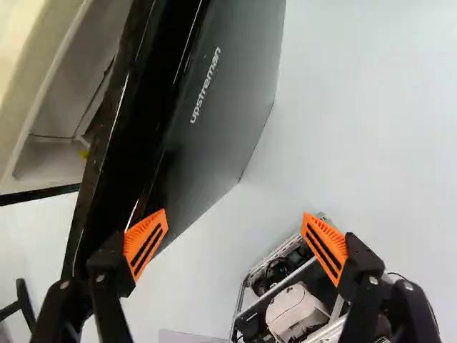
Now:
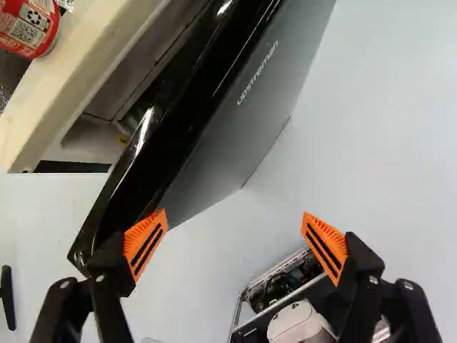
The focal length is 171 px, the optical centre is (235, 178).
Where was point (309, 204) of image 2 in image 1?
[301, 188]
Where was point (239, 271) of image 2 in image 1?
[240, 260]
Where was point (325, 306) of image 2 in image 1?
[319, 287]
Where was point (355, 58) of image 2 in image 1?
[336, 30]
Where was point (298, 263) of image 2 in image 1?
[294, 246]
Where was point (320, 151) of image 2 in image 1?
[308, 134]
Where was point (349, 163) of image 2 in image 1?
[338, 143]
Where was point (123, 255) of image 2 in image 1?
on the gripper
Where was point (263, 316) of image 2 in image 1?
[262, 302]
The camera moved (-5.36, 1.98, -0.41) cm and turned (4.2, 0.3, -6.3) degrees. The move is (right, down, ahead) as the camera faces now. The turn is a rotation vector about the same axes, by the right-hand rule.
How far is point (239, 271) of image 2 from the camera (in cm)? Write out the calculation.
Match in image 1: (240, 260)
Lens distortion: small
With the camera's turn undone = (240, 260) rotated by (-4.2, -0.3, 6.3) degrees = (229, 276)
Shift in x = 229 - 239 = -10 px
Pixels from centre = 229 - 235 = -6 px
Depth = (focal length · move right - pixels from centre · move ahead) / shift = (171 · (-5.36) - (-6) · (-0.41)) / (-10) = (-916.56 - 2.46) / (-10) = -919.02 / (-10) = 91.9 cm
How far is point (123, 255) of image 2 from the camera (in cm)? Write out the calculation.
Match in image 1: it moves with the camera, so can't triangulate
Depth ≈ 11.5 cm
